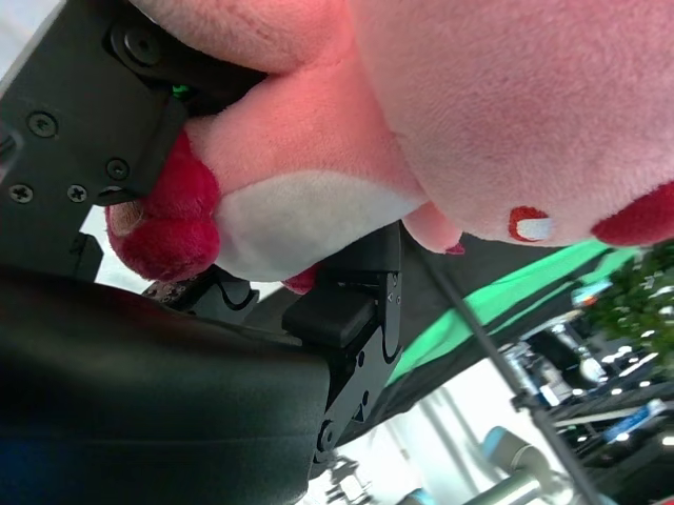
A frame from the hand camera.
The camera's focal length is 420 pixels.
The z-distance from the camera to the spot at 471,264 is 760 mm.
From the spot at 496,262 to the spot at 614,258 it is 481 mm.
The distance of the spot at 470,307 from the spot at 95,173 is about 731 mm.
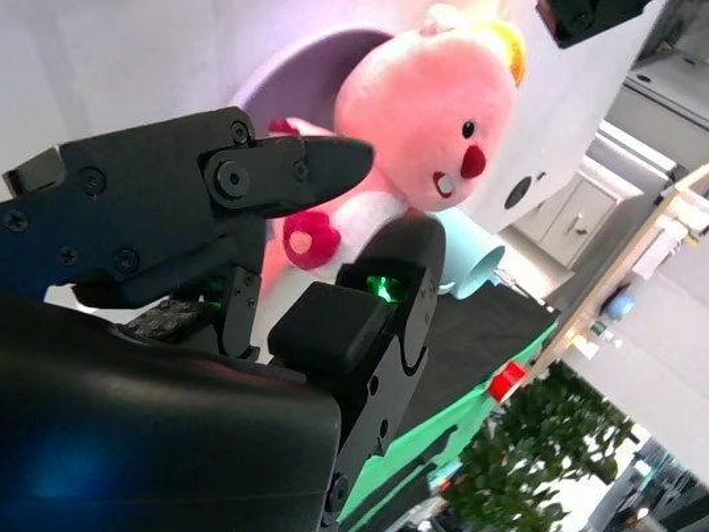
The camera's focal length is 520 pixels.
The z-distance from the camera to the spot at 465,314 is 1139 mm.
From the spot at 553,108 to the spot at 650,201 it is 1492 mm.
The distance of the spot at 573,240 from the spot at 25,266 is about 2144 mm.
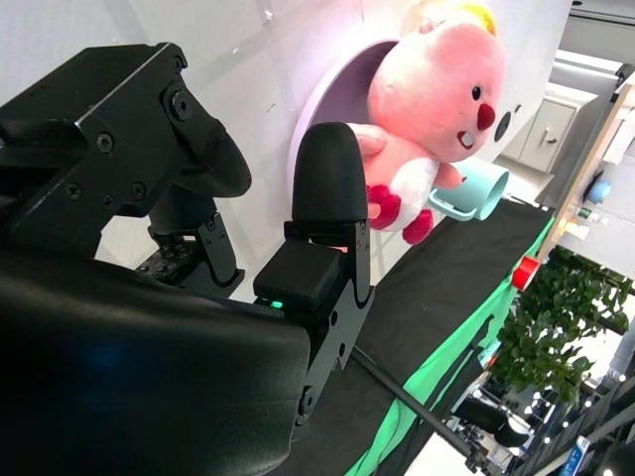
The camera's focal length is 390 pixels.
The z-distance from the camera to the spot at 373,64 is 351 mm.
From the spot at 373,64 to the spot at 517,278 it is 908 mm.
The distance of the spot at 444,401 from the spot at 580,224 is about 1579 mm.
